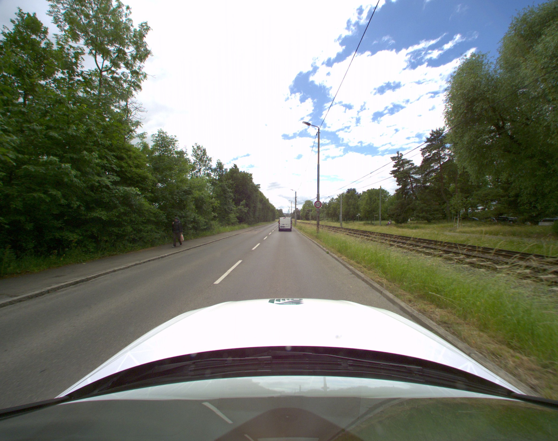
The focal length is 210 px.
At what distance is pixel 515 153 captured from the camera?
1741cm

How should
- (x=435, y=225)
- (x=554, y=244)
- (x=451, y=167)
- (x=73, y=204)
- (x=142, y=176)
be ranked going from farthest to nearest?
(x=451, y=167) → (x=435, y=225) → (x=554, y=244) → (x=142, y=176) → (x=73, y=204)

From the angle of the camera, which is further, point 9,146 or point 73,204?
point 73,204

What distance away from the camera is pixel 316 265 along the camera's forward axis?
7.05m

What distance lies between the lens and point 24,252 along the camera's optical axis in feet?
20.7

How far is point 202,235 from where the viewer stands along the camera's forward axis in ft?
60.8

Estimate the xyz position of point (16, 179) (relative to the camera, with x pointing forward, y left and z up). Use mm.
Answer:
(6398, 8176, 1218)

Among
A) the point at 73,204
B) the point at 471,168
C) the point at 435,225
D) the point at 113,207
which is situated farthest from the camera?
the point at 435,225

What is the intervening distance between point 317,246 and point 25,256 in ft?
37.5

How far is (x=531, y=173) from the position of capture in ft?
53.7

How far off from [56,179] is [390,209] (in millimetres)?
43307

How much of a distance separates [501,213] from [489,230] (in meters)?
7.60

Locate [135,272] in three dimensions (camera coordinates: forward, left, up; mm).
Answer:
(6458, 4553, -1620)

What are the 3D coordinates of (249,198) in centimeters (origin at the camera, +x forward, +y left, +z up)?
(4798, 776, 480)

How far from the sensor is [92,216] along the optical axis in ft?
25.6

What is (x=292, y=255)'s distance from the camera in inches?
356

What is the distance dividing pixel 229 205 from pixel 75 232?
2392 cm

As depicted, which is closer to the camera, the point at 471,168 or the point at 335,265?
the point at 335,265

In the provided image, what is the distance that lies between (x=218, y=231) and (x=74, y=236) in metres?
15.3

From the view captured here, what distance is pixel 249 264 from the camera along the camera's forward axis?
7231mm

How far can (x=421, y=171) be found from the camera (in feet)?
123

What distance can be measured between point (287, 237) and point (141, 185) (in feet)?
39.0
